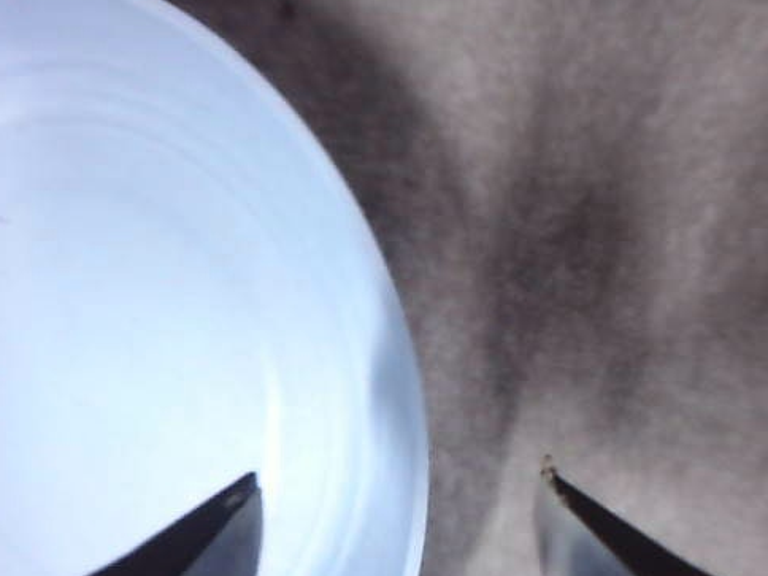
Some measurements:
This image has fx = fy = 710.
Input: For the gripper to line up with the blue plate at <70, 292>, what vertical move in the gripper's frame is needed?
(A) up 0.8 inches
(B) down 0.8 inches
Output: (A)
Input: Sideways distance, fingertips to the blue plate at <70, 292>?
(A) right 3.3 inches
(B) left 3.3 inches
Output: (B)
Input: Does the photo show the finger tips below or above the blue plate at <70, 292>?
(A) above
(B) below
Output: (B)
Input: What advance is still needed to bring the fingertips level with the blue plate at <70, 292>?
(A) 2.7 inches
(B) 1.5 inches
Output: (A)
